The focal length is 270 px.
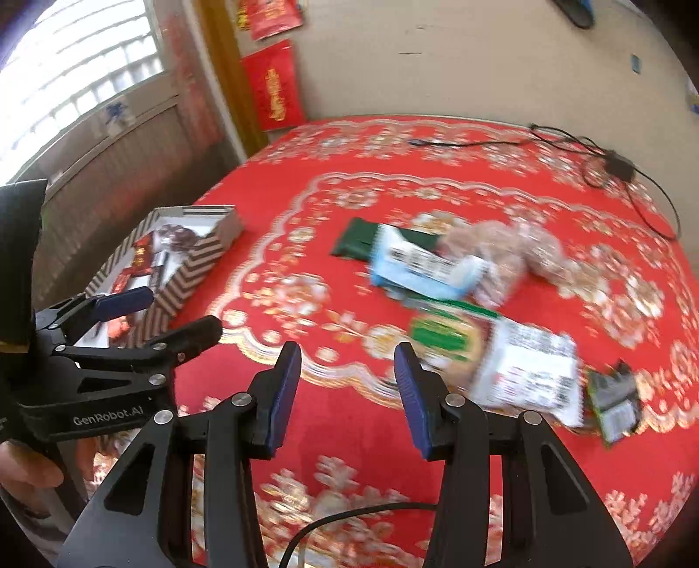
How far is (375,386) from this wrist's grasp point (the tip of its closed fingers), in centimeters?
5.3

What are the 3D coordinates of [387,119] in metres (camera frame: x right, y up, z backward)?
(0.092, 0.370, -0.513)

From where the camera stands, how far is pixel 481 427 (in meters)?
0.063

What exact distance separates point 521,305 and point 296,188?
31.9 cm

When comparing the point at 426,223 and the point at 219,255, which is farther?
the point at 219,255

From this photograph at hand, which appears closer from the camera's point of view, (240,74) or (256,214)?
(256,214)

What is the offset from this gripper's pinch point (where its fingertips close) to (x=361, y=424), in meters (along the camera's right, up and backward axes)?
(0.009, -0.051, -0.025)

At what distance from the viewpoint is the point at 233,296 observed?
0.246m

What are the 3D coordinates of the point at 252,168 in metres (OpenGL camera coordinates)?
(-0.180, 0.225, -0.460)

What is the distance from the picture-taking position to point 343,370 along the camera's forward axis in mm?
181

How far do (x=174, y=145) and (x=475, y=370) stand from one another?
2.449ft

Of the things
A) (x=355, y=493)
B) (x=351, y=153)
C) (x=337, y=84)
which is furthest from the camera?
(x=337, y=84)

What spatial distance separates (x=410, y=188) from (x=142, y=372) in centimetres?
31.9

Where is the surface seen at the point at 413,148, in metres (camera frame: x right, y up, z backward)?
(0.110, 0.224, -0.388)

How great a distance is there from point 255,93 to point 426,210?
680 mm

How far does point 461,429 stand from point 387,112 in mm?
678

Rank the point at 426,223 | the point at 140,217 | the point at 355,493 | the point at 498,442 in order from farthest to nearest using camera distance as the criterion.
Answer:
the point at 140,217 > the point at 426,223 > the point at 355,493 > the point at 498,442

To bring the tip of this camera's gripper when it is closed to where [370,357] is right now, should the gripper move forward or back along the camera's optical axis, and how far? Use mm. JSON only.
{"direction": "forward", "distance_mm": 54}

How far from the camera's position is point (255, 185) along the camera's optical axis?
0.404 m

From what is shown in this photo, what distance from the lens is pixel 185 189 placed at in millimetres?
582

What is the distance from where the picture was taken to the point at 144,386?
7.8 cm

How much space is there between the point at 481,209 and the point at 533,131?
0.378 meters

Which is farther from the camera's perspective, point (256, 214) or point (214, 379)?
point (256, 214)

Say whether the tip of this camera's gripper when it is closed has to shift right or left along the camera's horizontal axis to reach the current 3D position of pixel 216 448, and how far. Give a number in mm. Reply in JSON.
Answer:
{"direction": "left", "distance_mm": 35}

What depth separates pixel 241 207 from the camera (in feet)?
1.190

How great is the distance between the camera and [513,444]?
0.197 feet

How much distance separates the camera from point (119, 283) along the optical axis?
29.0 cm
